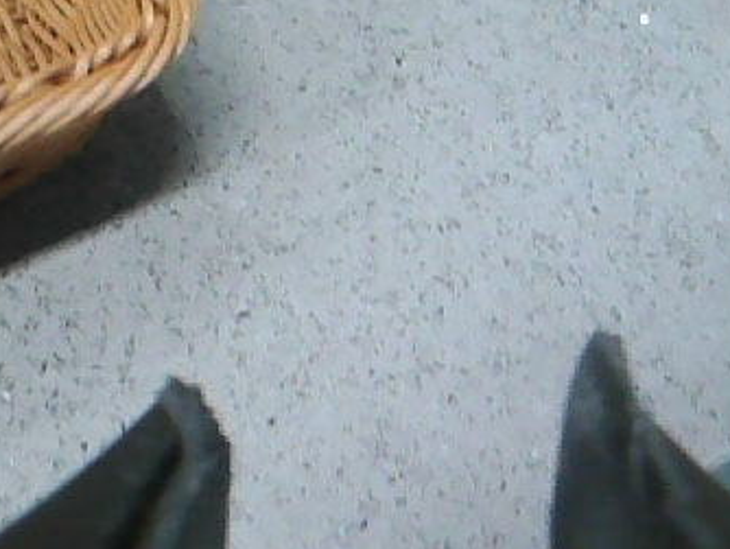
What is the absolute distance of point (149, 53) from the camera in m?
0.260

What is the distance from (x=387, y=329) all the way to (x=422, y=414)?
0.027 meters

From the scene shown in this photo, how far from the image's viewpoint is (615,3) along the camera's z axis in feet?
1.174

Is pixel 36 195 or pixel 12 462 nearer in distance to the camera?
pixel 12 462

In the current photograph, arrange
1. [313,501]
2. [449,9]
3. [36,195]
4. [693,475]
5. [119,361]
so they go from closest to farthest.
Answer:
[693,475] < [313,501] < [119,361] < [36,195] < [449,9]

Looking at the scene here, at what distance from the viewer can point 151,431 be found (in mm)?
104

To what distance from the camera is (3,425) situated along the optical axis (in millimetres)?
282

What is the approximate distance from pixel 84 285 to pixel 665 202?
170 mm

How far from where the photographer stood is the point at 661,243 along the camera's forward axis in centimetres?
30.7

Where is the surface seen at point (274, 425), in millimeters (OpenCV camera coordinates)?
(-23, 39, 280)

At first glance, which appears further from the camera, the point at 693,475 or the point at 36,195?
the point at 36,195

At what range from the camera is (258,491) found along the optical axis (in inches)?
10.67

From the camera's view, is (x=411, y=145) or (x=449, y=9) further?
(x=449, y=9)

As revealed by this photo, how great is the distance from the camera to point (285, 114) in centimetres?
33.5

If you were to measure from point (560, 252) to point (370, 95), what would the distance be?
3.21 inches

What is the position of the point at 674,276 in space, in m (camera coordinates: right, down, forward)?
(0.088, 0.001, 0.301)

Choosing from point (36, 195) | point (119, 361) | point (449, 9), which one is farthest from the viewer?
point (449, 9)

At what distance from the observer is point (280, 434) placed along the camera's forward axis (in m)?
0.279

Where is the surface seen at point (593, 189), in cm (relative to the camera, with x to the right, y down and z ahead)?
(6.8, -2.6, 31.8)

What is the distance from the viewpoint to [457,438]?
0.277 m

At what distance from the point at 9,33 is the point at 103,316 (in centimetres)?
10.2

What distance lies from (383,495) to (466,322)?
5.4cm

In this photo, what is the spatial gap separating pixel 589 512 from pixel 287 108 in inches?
9.58
